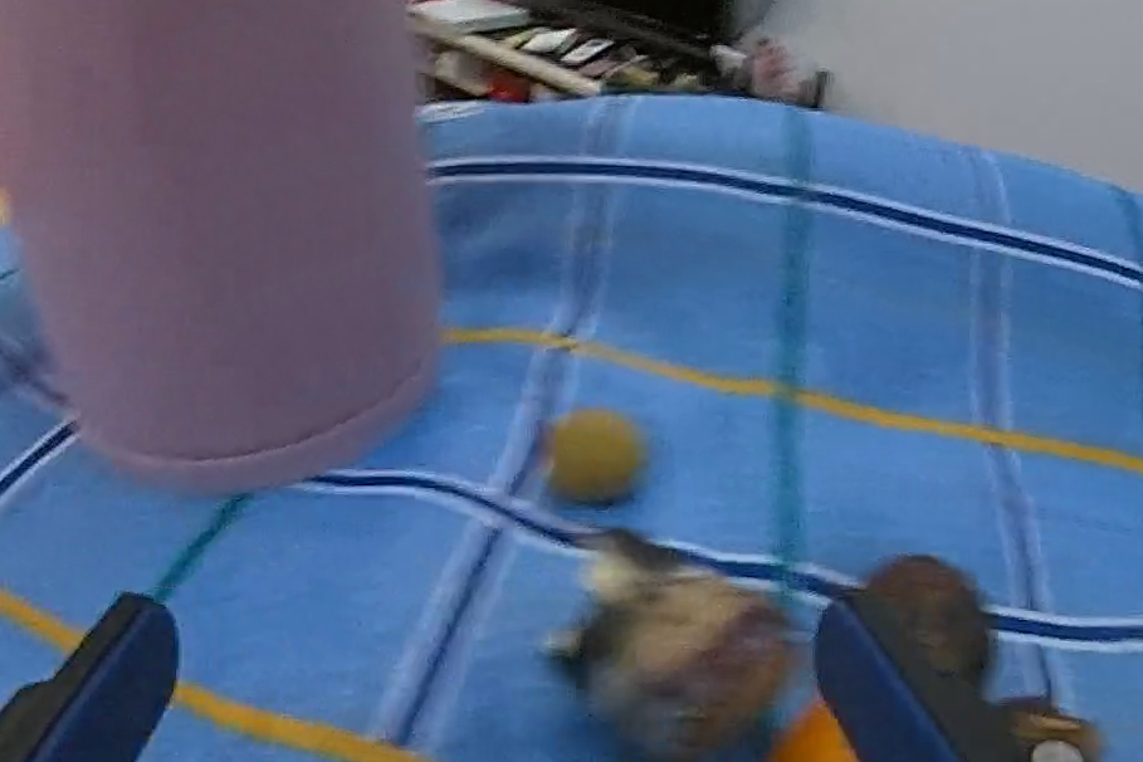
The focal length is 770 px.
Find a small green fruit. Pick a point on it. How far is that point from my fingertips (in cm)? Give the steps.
Where the fingertips would meet: at (492, 582), depth: about 13.1 cm
Small green fruit: at (594, 454), depth: about 20.2 cm
Forward = object depth - fingertip depth = 20.2 - 13.1 = 7.1 cm
Right of the fingertips: about 2.7 cm
Down from the fingertips: about -1.6 cm
Total distance = sqrt(forward^2 + right^2 + down^2) = sqrt(7.1^2 + 2.7^2 + (-1.6)^2) = 7.8 cm
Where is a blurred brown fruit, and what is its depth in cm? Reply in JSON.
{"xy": [685, 658], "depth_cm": 13.3}
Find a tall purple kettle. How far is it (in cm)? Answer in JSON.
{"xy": [190, 62], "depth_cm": 15.0}
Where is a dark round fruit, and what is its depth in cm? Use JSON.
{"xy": [932, 609], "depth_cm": 14.7}
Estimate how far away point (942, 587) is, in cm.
15.0
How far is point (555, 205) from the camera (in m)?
0.288
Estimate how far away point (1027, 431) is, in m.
0.220
